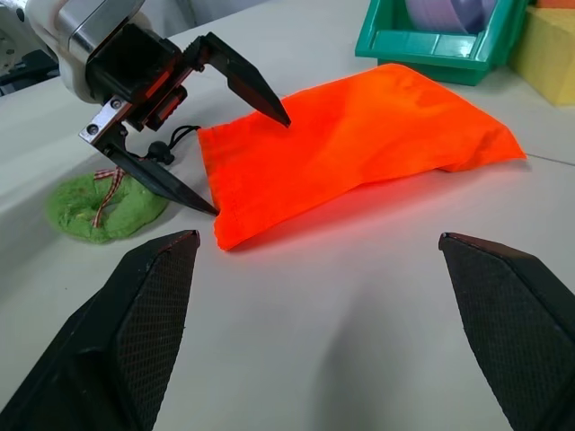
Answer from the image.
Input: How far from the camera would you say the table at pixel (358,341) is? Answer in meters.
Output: That's 0.146 m.
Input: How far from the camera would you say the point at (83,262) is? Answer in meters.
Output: That's 0.216 m.
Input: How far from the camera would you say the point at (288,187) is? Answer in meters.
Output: That's 0.219 m.
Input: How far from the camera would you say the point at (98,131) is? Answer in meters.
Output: That's 0.200 m.
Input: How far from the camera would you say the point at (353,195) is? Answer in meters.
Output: That's 0.211 m.
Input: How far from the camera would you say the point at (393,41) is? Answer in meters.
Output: That's 0.319 m.
